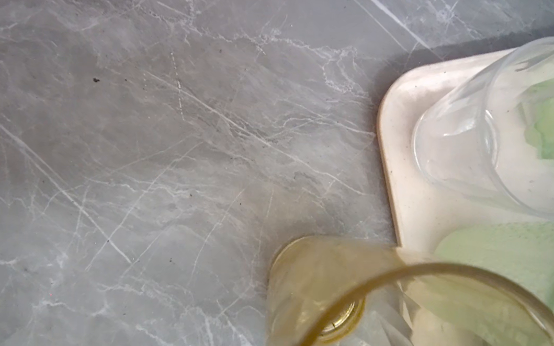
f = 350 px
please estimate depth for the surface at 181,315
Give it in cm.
The depth is 21.4 cm.
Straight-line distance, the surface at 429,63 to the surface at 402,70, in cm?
They're about 2.0 cm apart.
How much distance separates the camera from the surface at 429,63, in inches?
Roughly 9.3 in.
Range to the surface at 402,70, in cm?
It's about 23.3 cm away.
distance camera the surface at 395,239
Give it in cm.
Maybe 22.9 cm.
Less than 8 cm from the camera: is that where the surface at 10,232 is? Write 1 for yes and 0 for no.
0
